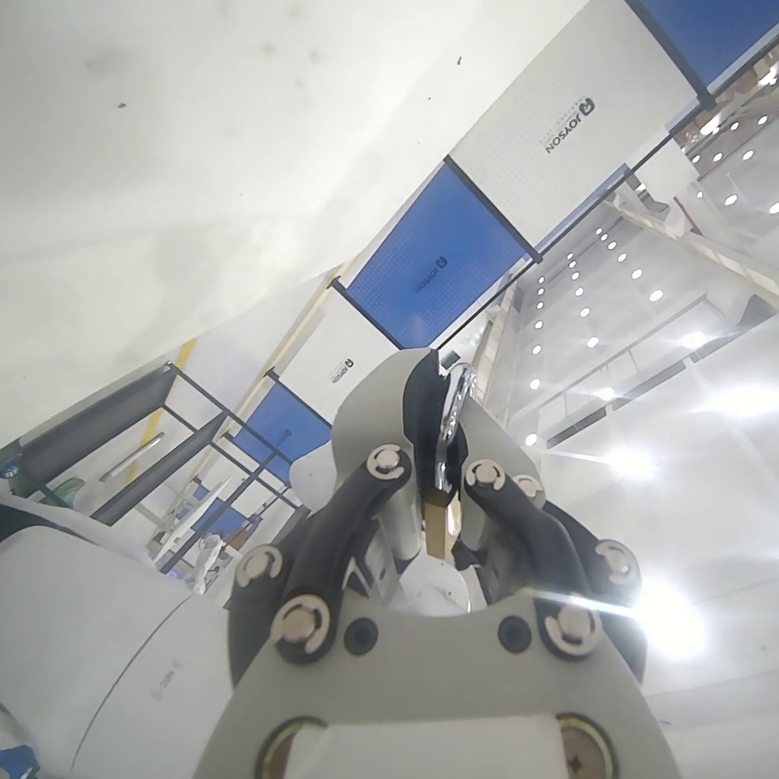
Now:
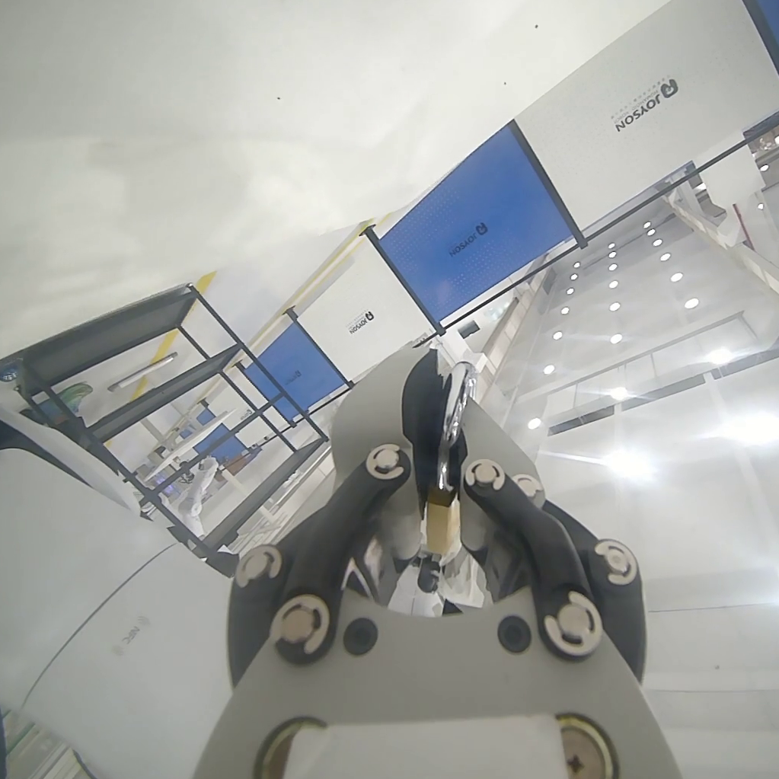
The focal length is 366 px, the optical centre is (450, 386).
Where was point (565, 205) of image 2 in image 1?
[514, 226]
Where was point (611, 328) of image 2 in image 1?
[586, 333]
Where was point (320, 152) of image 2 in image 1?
[274, 223]
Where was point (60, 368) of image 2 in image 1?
[52, 465]
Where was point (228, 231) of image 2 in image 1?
[209, 296]
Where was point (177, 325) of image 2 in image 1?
[161, 404]
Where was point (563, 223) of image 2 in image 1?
[516, 243]
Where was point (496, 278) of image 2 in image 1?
[464, 305]
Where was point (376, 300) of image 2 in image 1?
[353, 347]
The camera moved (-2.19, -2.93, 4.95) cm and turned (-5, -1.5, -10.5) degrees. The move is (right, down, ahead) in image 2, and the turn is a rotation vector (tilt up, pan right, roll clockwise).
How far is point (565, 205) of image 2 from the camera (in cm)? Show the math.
Match in image 1: (514, 226)
Lens distortion: small
With the camera's turn undone = (514, 226) rotated by (5, 1.5, 10.5) degrees = (559, 202)
Disparity in x = 559 - 565 = -6 px, too small to triangulate
Depth ~ 262.2 cm
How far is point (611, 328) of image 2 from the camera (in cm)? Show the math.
Match in image 1: (586, 333)
Lens distortion: small
With the camera's turn undone = (586, 333) rotated by (5, 1.5, 10.5) degrees = (609, 327)
Disparity in x = 609 - 611 = -2 px, too small to triangulate
Depth ~ 656.8 cm
